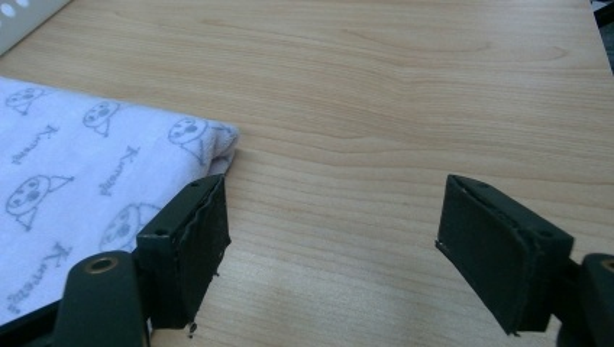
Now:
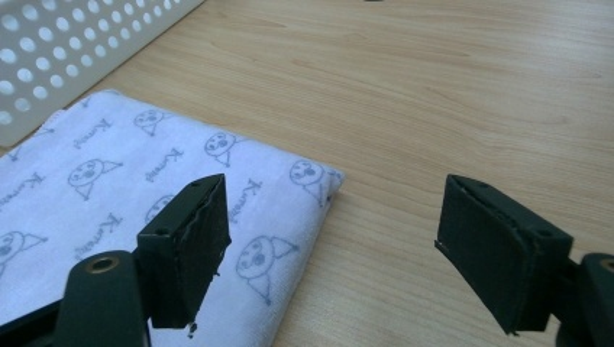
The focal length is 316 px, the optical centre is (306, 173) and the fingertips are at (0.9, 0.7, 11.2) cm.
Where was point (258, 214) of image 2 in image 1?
[131, 182]
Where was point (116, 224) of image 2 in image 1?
out of view
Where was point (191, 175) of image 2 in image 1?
[65, 151]
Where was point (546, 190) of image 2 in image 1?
[465, 119]
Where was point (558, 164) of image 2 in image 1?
[478, 91]
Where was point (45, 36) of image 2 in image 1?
out of view
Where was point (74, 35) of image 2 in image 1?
out of view
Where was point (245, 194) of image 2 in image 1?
[122, 163]
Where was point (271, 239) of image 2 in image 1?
[139, 206]
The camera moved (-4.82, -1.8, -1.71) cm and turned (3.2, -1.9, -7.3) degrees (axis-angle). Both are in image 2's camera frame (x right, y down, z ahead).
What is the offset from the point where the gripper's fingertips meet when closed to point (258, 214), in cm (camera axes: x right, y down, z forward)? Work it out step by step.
In image 1: (131, 182)
Lens distortion: small
Without the rotation = (131, 182) rotated by (-3.2, 1.9, 7.3) degrees = (143, 178)
Parallax in x = 143 - 258 = -115 px
Pixels from centre = 143 - 306 = -163 px
Depth = (focal length * move right - pixels from centre * move ahead) / parallax = (316 * (-4.82) - (-163) * (-1.71)) / (-115) = (-1523.12 - 278.73) / (-115) = -1801.85 / (-115) = 15.7 cm
Right of the camera = (x - centre x) * depth / focal length = (258 - 306) * 15.7 / 316 = -2.4 cm
Down from the camera = (y - centre y) * depth / focal length = (214 - 173) * 15.7 / 316 = 2.0 cm
Offset = (right, down, depth) - fingertips = (-2.4, 2.0, 15.7) - (0.9, 0.7, 11.2) = (-3.3, 1.3, 4.5) cm
Is that point where the fingertips would close? no
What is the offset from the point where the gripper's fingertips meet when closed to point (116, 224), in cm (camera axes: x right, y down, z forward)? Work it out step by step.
In image 1: out of view, so can't triangulate
Estimated depth: about 15.9 cm
Right of the camera = (x - centre x) * depth / focal length = (116 - 306) * 15.9 / 316 = -9.6 cm
Down from the camera = (y - centre y) * depth / focal length = (224 - 173) * 15.9 / 316 = 2.6 cm
Offset = (right, down, depth) - fingertips = (-9.6, 2.6, 15.9) - (0.9, 0.7, 11.2) = (-10.5, 1.9, 4.7) cm
Is that point where the fingertips would close? no
